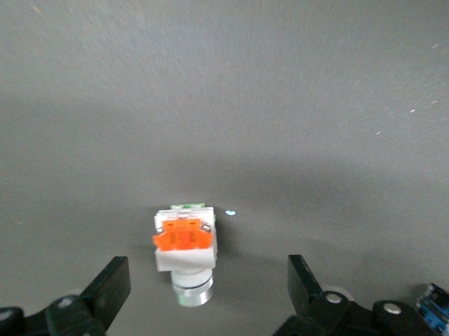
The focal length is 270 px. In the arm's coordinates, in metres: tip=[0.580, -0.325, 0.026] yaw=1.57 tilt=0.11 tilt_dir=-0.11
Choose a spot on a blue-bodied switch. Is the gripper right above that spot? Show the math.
Blue-bodied switch: at (435, 308)
Going straight down, the gripper lands at: (210, 265)
Gap right in the picture: about 0.158 m
Gap up in the picture: about -0.044 m
Picture right, in the arm's axes = (cos(yaw), sin(yaw)) = (cos(1.57), sin(1.57)) = (0.001, 1.000)
Picture up, in the arm's axes = (-sin(yaw), cos(yaw)) = (-1.000, 0.001)
Move = gap right * picture right + gap up * picture up = 0.158 * (0.001, 1.000) + (-0.044) * (-1.000, 0.001) = (0.044, 0.158) m
Target = tip + move = (0.580, -0.325) + (0.044, 0.158) = (0.624, -0.167) m
Length of the move = sqrt(0.044^2 + 0.158^2) = 0.164 m
Lined up (within 0.02 m)? 0.164 >= 0.02, so no
